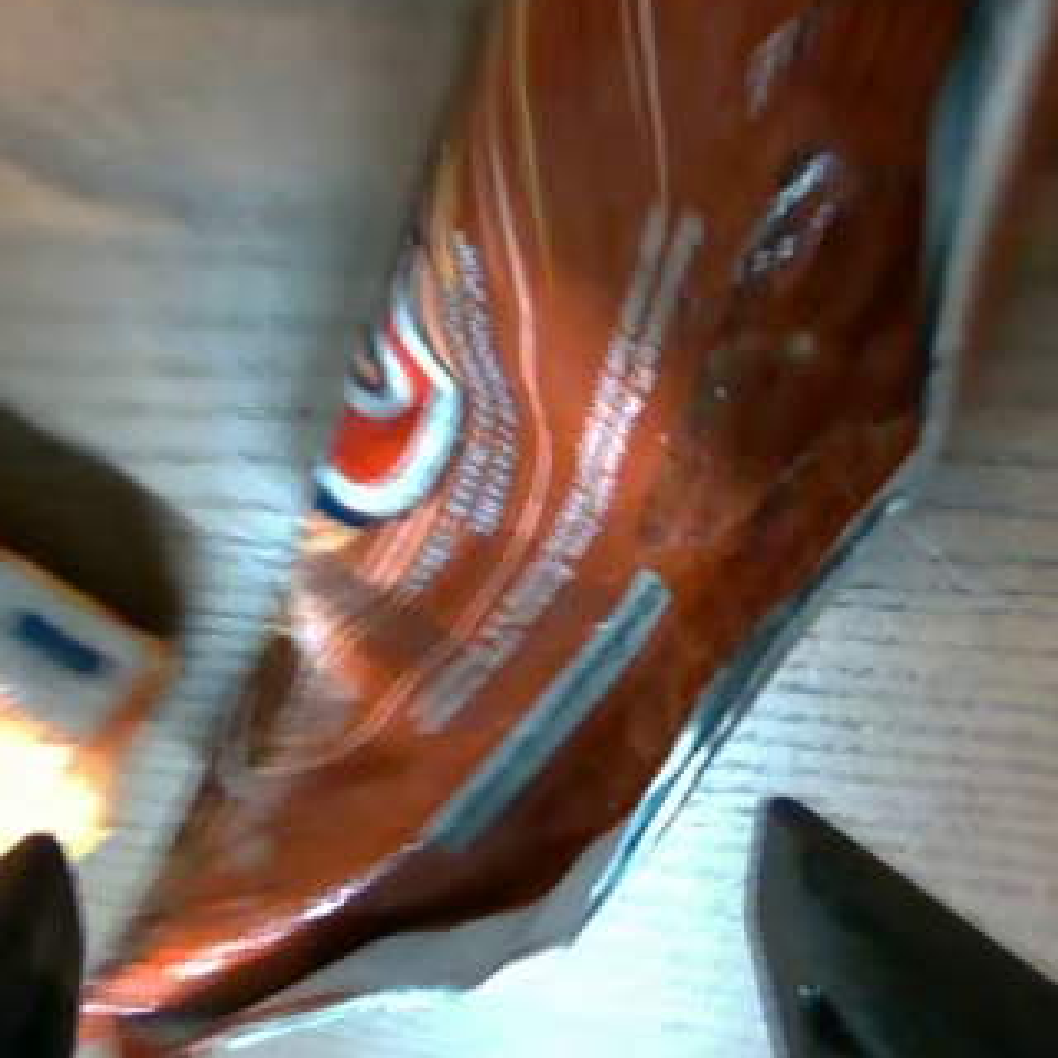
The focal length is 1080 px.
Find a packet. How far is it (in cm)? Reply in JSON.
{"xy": [649, 391], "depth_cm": 9.2}
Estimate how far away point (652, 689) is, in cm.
9.7
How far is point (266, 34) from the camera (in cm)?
9.5
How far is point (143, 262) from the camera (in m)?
0.109
